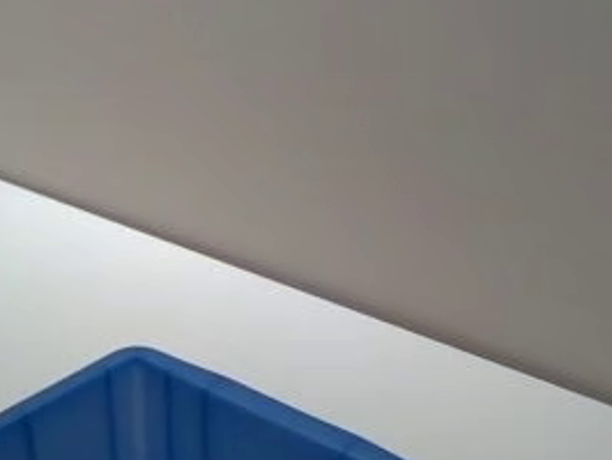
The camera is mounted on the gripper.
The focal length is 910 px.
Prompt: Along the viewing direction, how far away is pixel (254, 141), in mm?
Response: Looks like 640 mm.

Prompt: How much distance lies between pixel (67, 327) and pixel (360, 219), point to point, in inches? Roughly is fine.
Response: Roughly 8 in.

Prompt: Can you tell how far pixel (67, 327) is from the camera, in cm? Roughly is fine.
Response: I'd say 58 cm.

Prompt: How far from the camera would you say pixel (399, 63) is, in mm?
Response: Its depth is about 558 mm.

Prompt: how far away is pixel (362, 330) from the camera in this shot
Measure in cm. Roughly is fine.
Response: Its depth is about 59 cm.

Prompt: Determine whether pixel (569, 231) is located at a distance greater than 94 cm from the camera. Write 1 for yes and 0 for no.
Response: 0

